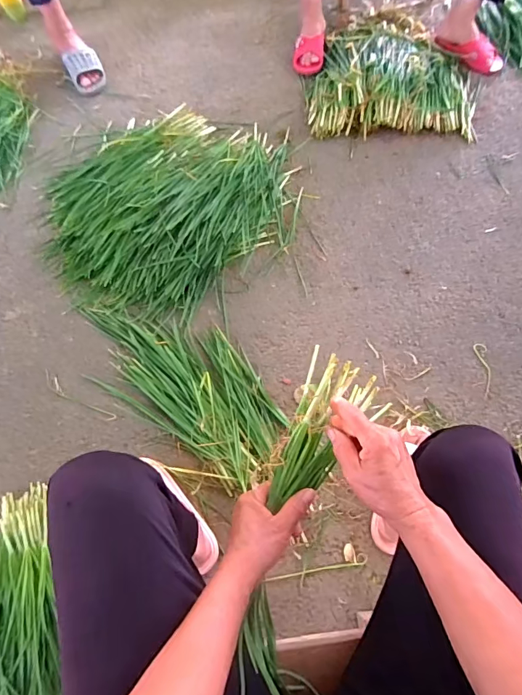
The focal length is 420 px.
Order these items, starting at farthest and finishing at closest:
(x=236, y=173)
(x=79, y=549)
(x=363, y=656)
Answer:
1. (x=236, y=173)
2. (x=363, y=656)
3. (x=79, y=549)

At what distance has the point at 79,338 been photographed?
93.7 centimetres

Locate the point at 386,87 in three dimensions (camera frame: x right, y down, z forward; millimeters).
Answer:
(353, -731, 1168)

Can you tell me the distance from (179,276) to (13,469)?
52.5cm

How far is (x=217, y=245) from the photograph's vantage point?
3.228 ft

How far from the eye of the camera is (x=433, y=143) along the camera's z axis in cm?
119.7

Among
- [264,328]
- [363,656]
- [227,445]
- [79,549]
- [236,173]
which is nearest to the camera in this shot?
[79,549]

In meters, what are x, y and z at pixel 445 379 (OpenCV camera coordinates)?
(0.403, 0.070, 0.906)

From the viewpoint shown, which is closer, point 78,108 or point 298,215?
point 298,215

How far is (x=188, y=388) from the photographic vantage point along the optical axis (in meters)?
0.87

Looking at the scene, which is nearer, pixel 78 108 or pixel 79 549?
pixel 79 549

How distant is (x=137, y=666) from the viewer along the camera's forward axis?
1.116 feet

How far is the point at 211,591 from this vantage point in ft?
1.25

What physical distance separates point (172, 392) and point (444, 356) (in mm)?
596

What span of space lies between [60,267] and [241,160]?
53.0 centimetres

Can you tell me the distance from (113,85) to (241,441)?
3.945 feet

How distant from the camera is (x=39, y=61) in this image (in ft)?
4.41

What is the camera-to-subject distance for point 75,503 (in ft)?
1.27

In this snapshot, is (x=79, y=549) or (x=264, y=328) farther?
(x=264, y=328)

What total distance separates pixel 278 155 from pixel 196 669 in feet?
3.76

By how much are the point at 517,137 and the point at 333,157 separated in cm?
55.3

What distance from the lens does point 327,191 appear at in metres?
1.12

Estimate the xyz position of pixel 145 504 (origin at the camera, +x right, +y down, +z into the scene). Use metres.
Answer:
(-0.115, 0.156, 0.412)
